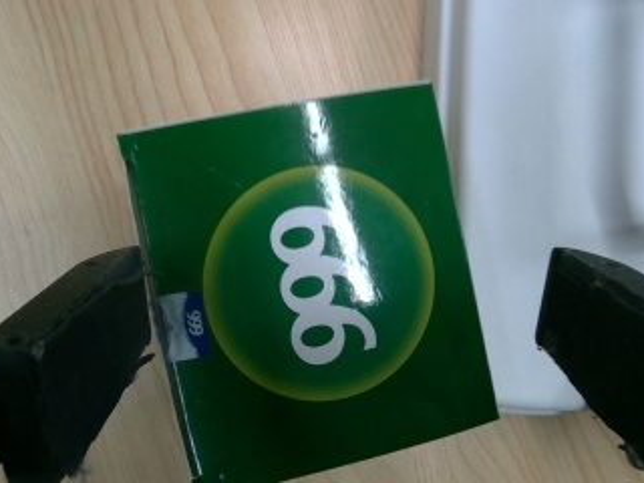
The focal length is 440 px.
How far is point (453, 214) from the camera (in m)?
0.106
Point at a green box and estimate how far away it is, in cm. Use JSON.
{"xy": [314, 306], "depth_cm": 10.0}
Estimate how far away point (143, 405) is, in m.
0.169
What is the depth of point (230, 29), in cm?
17.5
